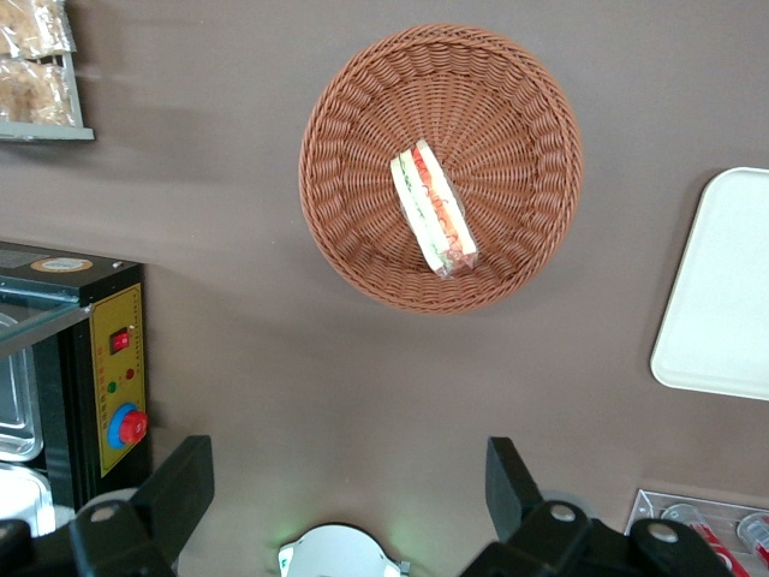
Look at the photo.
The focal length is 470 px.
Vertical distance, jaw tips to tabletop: 41.6 centimetres.
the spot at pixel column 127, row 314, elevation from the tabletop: 4.8 centimetres.
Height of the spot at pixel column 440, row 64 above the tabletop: 1.9 centimetres.
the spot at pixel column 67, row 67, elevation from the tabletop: 2.5 centimetres.
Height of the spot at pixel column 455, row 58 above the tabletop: 2.4 centimetres.
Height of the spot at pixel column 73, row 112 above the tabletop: 2.8 centimetres.
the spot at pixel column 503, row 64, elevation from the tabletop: 3.7 centimetres.
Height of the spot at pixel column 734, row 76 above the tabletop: 0.0 centimetres.
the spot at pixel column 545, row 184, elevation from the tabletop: 2.4 centimetres.
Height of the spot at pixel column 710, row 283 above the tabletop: 0.0 centimetres.
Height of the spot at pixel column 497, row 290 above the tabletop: 4.7 centimetres.
